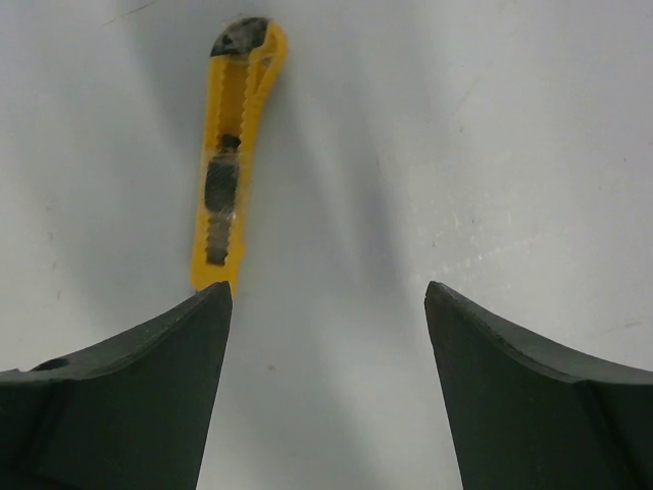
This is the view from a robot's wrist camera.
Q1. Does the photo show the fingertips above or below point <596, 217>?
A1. Below.

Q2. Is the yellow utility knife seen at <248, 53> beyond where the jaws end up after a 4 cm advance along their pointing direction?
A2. Yes.

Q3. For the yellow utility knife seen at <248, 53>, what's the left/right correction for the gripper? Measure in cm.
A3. 3.3 cm to the left.

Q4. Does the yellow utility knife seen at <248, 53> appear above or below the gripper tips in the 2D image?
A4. Above.

